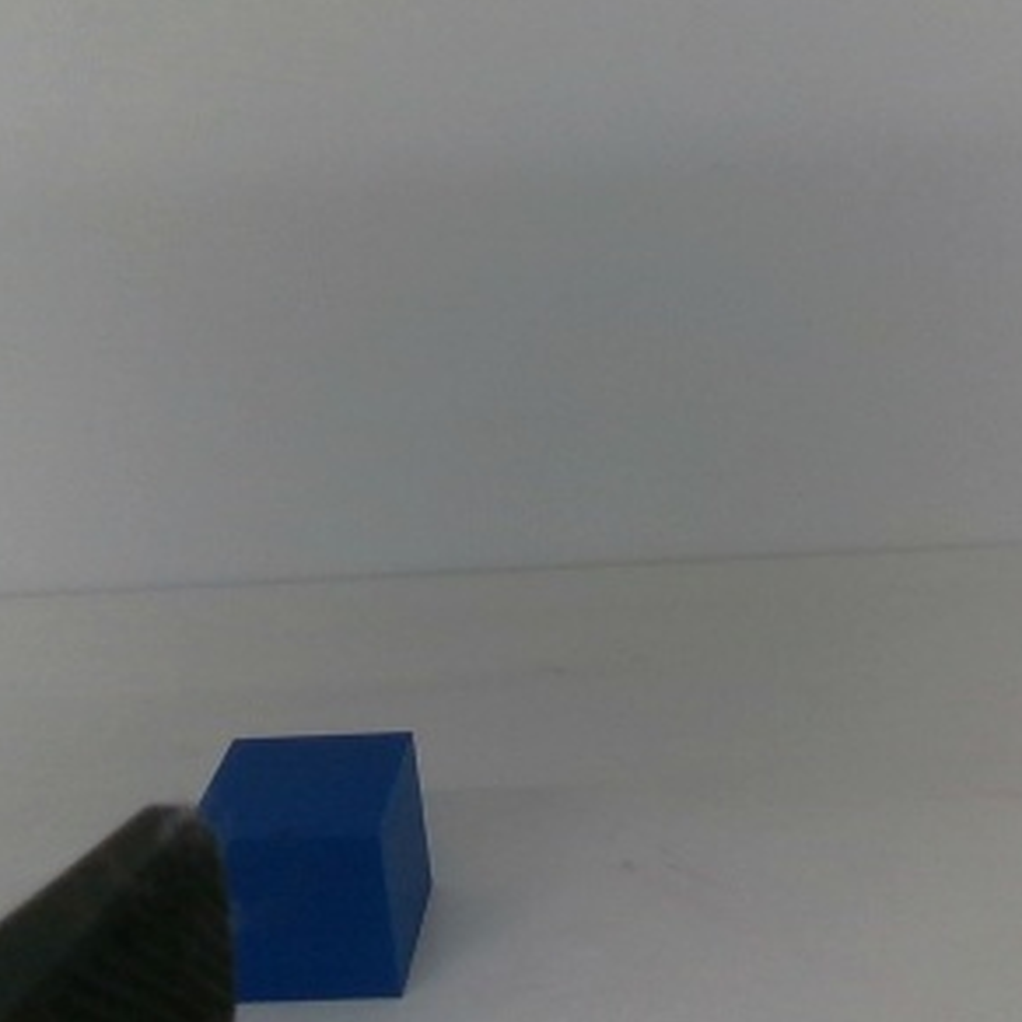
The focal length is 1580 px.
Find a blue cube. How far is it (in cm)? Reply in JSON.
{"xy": [313, 810], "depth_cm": 40.3}
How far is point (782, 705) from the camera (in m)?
0.550
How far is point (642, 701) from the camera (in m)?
0.558
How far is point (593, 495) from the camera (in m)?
0.665
